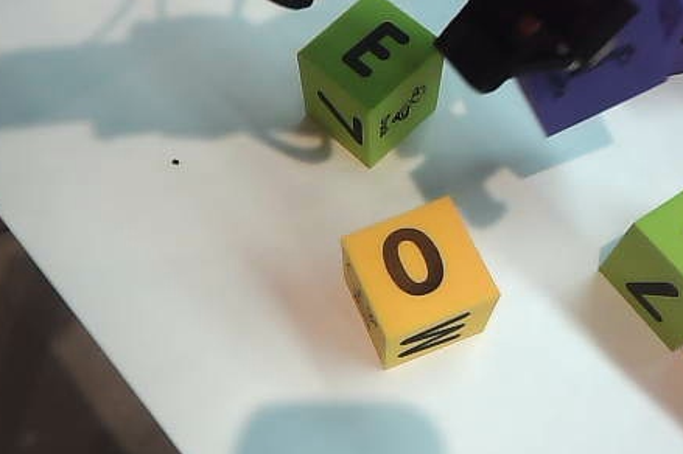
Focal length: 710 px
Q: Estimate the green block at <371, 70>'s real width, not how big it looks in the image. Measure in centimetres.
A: 6.9 centimetres
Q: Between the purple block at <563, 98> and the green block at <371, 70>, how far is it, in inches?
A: 3.4 inches
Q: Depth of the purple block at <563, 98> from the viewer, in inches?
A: 11.0 inches
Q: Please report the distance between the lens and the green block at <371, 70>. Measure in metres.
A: 0.325 metres
